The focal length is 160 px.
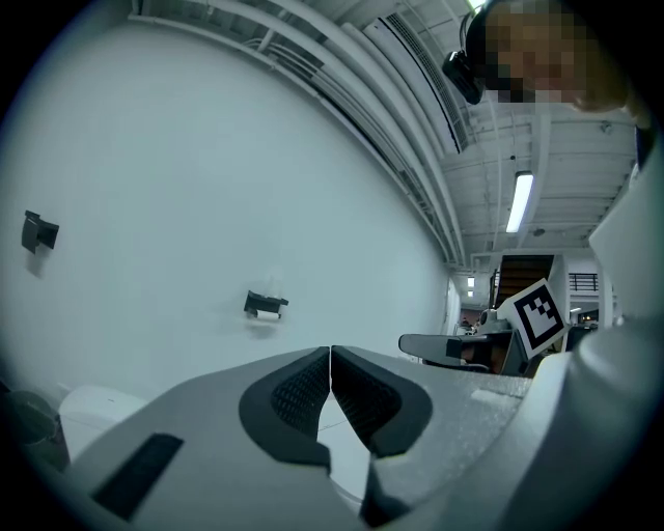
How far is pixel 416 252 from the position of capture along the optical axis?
2.17m

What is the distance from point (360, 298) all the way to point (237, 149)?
129.6 cm

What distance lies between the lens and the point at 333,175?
1084 millimetres

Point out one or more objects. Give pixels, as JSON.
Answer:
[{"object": "holder", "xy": [266, 304]}]

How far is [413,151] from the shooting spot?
124.2 centimetres

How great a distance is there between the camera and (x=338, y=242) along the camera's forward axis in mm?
1101

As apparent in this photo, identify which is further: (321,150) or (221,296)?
(321,150)

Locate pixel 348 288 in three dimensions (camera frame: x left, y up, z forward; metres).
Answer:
(-0.120, -0.178, 1.154)

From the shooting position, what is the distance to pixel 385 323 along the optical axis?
1.53 metres

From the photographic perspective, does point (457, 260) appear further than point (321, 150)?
Yes

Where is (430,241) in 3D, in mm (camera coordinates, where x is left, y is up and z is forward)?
(-1912, 470, 2750)

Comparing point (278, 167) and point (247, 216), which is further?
point (278, 167)

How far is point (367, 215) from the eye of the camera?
53.06 inches

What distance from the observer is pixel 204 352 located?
53.8cm

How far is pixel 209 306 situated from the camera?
574mm

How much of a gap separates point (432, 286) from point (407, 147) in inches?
100.87

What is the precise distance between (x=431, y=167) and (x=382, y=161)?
1.775 feet

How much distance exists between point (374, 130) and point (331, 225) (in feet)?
3.75
